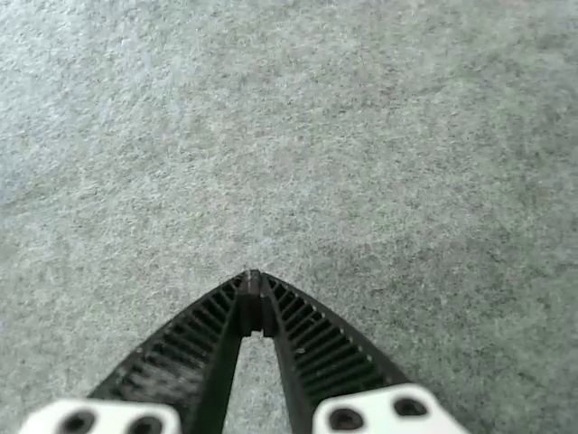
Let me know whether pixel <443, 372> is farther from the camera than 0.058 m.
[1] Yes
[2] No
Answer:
1
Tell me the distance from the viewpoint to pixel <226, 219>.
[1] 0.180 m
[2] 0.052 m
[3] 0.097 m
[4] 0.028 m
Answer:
1
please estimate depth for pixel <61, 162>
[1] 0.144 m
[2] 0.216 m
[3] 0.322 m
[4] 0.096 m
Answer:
2
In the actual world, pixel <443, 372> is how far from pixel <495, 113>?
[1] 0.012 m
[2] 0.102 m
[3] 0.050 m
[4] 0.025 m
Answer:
2
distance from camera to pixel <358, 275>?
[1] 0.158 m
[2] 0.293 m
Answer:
1
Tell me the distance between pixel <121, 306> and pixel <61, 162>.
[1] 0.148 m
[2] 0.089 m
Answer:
2
